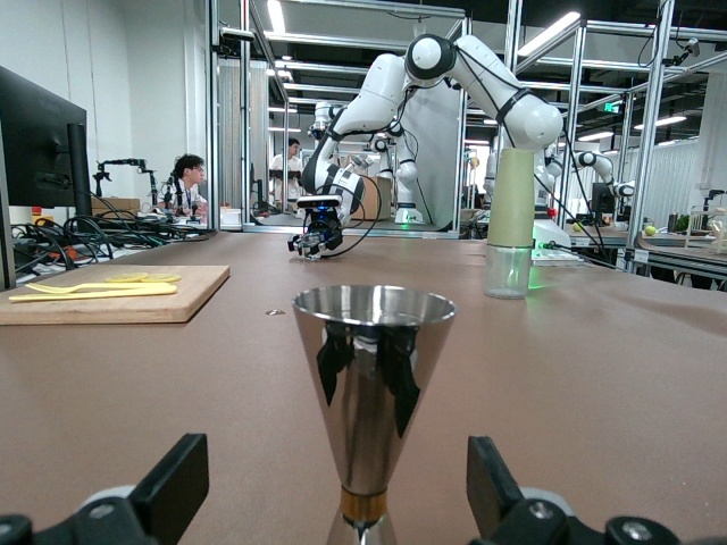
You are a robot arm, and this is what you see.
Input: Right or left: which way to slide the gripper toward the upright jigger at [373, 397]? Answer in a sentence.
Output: Relative to my fingers, the upright jigger at [373, 397] is on my right.
